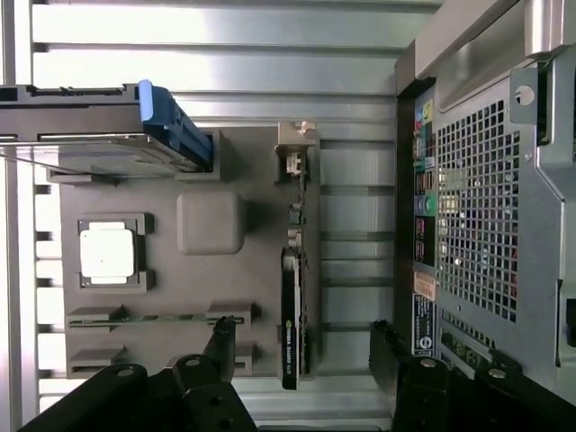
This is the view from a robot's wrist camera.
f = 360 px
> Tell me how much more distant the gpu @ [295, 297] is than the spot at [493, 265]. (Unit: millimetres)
It's 40 millimeters farther away.
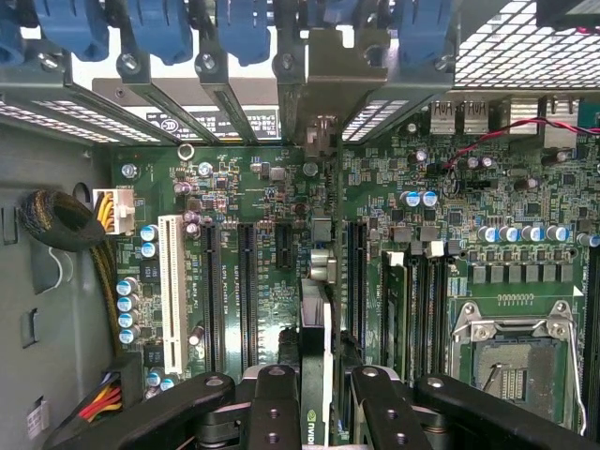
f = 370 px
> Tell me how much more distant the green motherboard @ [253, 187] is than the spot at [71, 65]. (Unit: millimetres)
It's 112 millimeters farther away.
